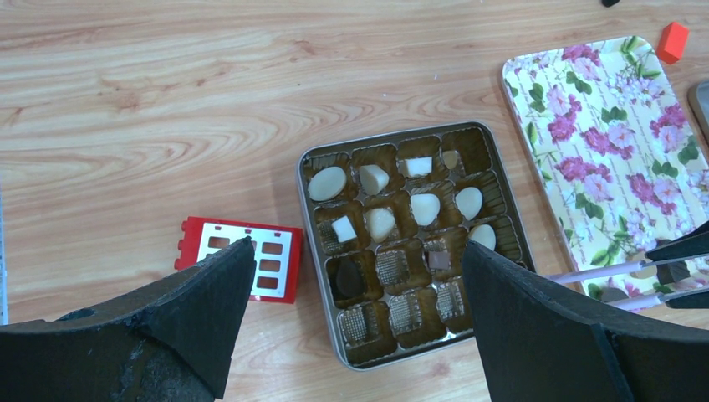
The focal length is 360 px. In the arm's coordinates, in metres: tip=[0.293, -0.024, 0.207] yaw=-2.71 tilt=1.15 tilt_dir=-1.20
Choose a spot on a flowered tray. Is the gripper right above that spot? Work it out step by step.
Flowered tray: at (616, 155)
Going straight down, the gripper lands at: (332, 273)
Error right in the picture ≈ 0.322 m
Error up in the picture ≈ 0.140 m
Picture right, in the arm's axes = (cos(yaw), sin(yaw)) = (cos(-2.71), sin(-2.71)) = (-0.908, -0.418)
Picture up, in the arm's axes = (-sin(yaw), cos(yaw)) = (0.418, -0.908)
Move = error right * picture right + error up * picture up = 0.322 * (-0.908, -0.418) + 0.140 * (0.418, -0.908) = (-0.234, -0.262) m
Target = tip + move = (0.293, -0.024) + (-0.234, -0.262) = (0.059, -0.286) m
Distance to move = sqrt((-0.234)^2 + (-0.262)^2) = 0.351 m
Lined up (within 0.02 m)? 0.351 >= 0.02, so no
